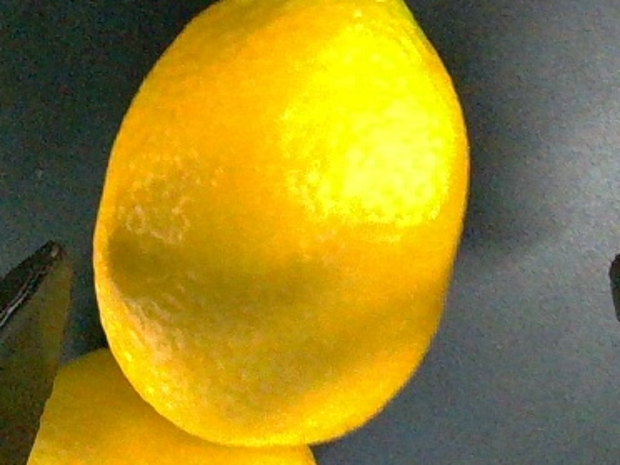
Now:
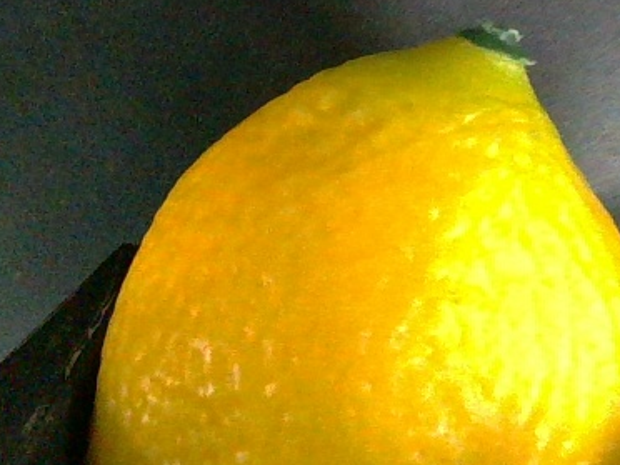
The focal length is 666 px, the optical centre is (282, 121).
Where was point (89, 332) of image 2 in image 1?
on the gripper
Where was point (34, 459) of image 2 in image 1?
on the gripper
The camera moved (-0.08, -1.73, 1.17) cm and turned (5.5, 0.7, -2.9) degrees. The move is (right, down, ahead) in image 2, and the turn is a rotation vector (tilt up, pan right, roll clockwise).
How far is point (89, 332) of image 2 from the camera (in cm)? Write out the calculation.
Same point in image 1: it moves with the camera, so can't triangulate
Estimated depth ≈ 7.7 cm
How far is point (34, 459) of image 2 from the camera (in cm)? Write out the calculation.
Same point in image 1: it moves with the camera, so can't triangulate
Estimated depth ≈ 6.4 cm
